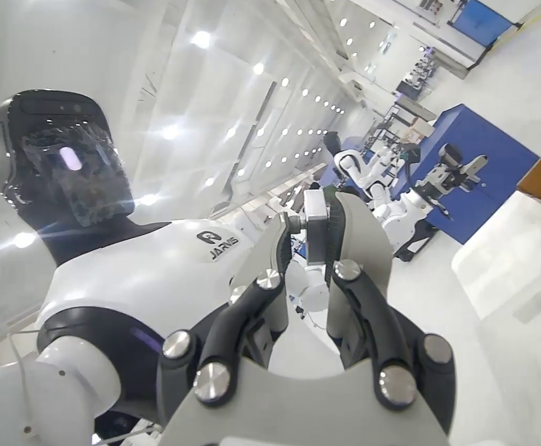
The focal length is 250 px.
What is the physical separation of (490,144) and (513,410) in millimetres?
1541

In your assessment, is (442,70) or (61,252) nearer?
(61,252)

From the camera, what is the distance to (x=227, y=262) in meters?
0.37

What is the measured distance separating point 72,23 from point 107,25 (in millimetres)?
356

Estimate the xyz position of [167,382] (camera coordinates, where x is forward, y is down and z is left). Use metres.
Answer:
(0.068, 0.042, 0.026)

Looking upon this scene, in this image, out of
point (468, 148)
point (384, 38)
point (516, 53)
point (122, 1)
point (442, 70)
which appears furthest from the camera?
point (384, 38)

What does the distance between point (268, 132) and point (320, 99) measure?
1887 millimetres

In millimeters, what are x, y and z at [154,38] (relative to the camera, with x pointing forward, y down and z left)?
(3205, -2375, 1490)

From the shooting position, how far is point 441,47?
431.0 cm

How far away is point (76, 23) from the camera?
2.57 meters

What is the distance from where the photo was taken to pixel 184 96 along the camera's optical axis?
405.7 centimetres

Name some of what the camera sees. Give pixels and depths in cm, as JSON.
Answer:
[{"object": "little grey metal block", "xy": [316, 241], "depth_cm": 12.8}]

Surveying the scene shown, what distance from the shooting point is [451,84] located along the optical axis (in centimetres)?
488.5

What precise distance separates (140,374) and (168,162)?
4.79 m

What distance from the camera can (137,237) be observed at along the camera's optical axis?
396 mm

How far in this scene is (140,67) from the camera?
10.908ft

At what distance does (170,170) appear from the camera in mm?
4792

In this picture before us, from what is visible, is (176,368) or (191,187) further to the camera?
(191,187)
